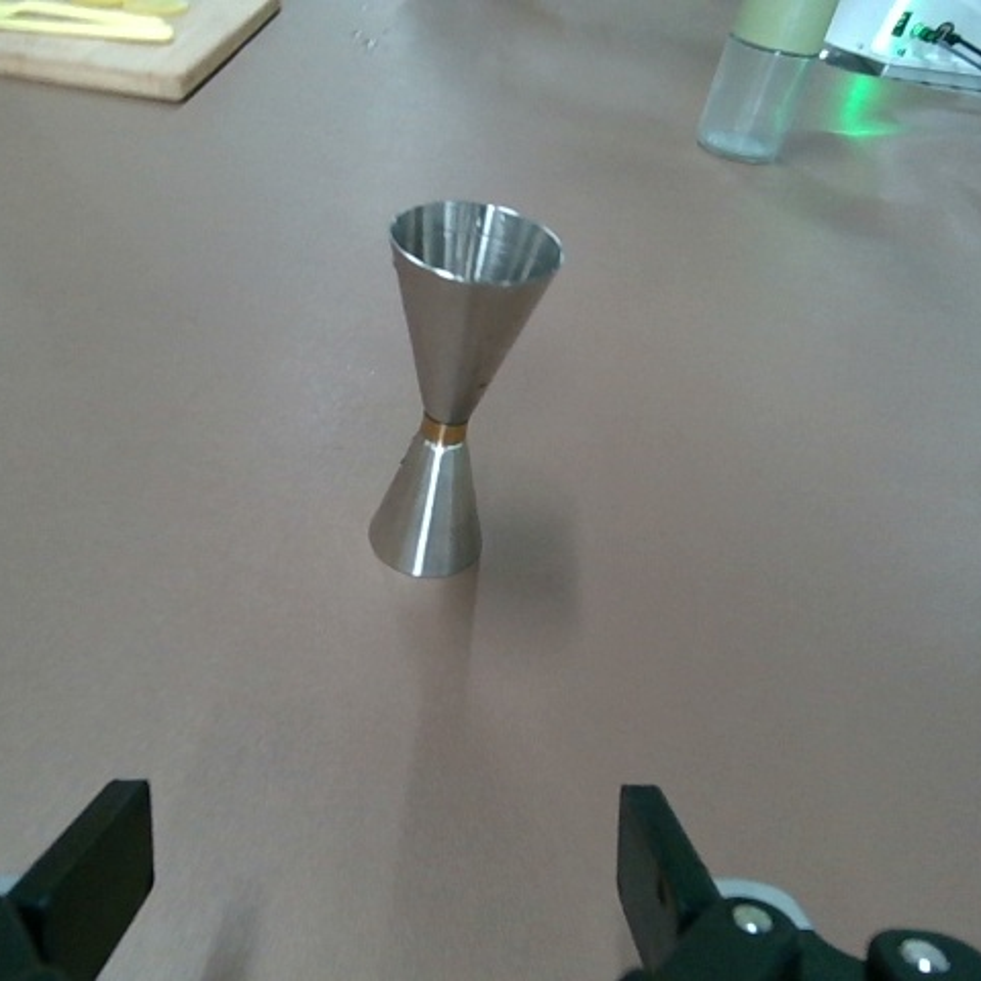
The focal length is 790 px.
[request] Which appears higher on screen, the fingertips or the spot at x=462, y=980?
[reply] In the photo, the fingertips appear higher than the spot at x=462, y=980.
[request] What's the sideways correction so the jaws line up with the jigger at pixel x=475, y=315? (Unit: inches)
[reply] The lateral move that lines the hand up with the jigger at pixel x=475, y=315 is 0.8 inches right.
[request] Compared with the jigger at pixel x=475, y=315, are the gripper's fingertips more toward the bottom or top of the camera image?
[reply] The gripper's fingertips are closer to the bottom edge than the jigger at pixel x=475, y=315.
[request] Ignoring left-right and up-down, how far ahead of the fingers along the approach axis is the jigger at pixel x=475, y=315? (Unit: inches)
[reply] The fingertips would draw level with the jigger at pixel x=475, y=315 after a forward move of 2.0 inches.
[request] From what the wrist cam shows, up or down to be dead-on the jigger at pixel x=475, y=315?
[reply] To face the jigger at pixel x=475, y=315 head-on, the arm should shift in its camera frame up.
